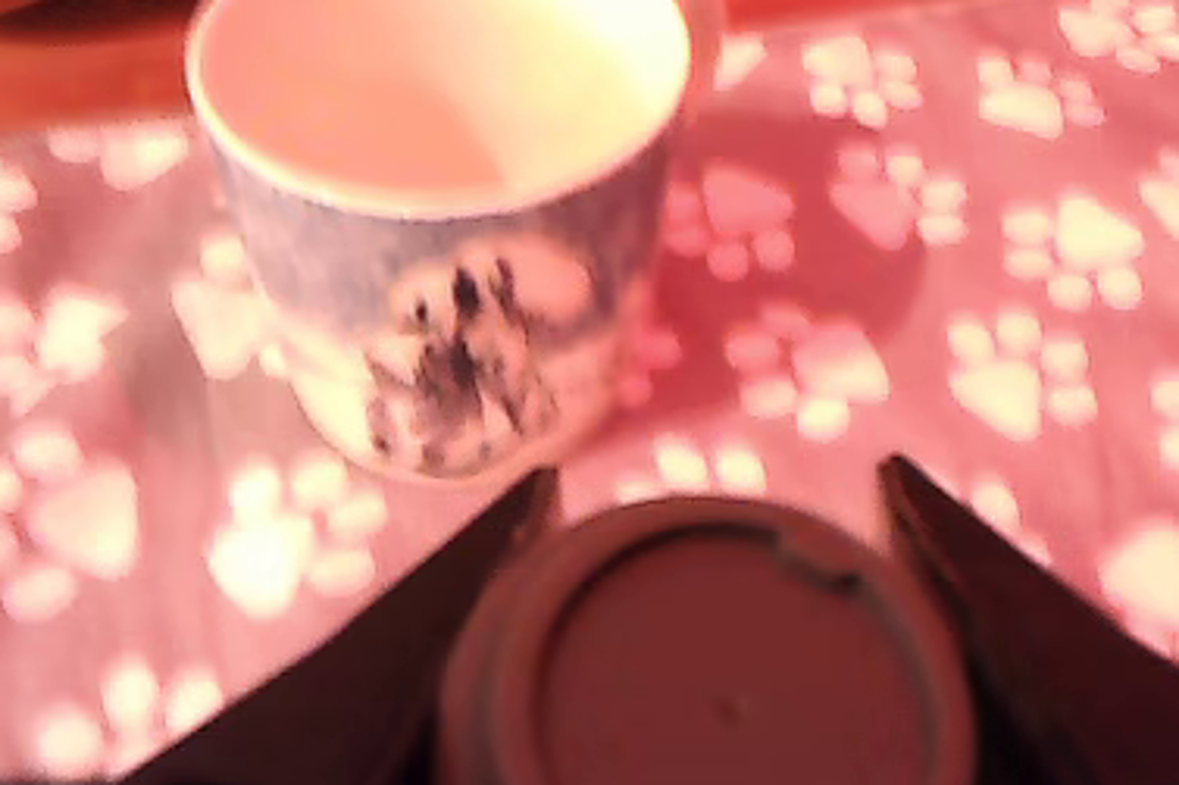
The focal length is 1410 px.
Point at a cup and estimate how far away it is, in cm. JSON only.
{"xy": [442, 89], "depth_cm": 28.7}
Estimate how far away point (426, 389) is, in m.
0.242
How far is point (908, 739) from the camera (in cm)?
8.3
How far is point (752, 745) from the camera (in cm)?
8.3
